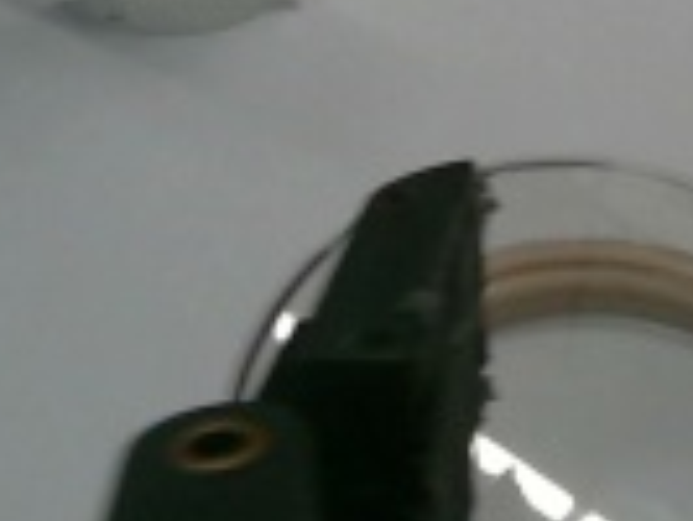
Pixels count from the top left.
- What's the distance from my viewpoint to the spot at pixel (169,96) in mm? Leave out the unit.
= 370
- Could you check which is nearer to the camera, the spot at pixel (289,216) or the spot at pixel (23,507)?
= spot at pixel (23,507)
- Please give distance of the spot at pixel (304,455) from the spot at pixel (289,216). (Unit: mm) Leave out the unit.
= 251
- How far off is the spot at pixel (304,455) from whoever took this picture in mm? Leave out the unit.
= 70
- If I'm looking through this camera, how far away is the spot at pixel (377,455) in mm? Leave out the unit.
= 78
